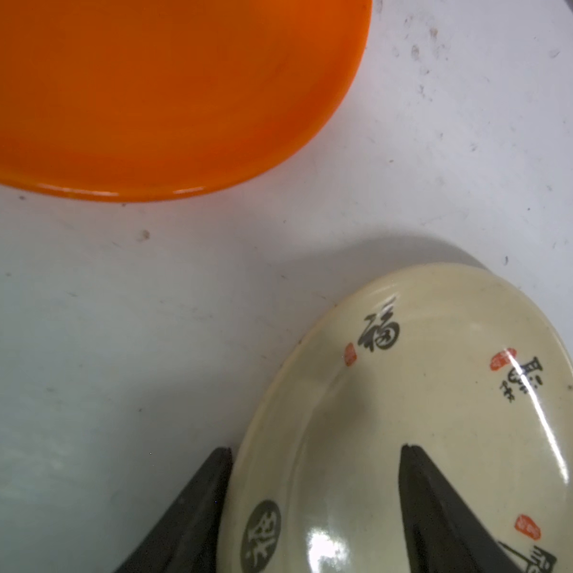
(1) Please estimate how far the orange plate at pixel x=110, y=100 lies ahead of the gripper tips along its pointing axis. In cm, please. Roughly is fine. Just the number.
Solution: 3
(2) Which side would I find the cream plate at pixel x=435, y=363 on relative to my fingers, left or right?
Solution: right
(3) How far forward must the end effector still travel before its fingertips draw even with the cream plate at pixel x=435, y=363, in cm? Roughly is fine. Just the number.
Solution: 3
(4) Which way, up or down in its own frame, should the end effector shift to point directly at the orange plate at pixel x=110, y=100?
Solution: up
